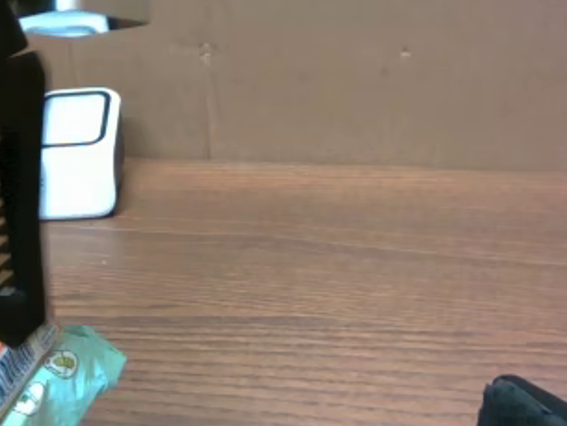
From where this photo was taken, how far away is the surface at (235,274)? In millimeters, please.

461

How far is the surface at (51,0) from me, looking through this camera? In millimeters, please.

162

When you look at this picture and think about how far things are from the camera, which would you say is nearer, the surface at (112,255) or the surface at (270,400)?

surface at (270,400)

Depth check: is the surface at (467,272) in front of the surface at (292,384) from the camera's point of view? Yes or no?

No

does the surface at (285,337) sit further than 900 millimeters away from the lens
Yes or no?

No

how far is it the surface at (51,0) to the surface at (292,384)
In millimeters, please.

265

